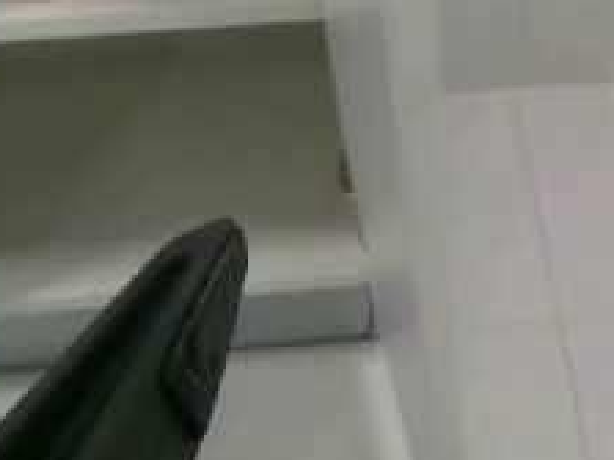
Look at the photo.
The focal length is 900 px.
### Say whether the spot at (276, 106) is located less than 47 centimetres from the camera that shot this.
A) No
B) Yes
A

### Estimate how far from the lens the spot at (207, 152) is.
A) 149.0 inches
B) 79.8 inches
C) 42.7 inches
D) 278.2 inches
C

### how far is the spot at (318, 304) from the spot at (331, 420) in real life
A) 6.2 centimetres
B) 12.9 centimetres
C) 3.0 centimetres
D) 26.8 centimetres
B

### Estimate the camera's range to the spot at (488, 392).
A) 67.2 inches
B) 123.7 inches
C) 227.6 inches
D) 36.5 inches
D

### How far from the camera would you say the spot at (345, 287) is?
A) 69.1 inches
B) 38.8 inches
B

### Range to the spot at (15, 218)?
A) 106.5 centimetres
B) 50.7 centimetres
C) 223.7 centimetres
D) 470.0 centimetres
A

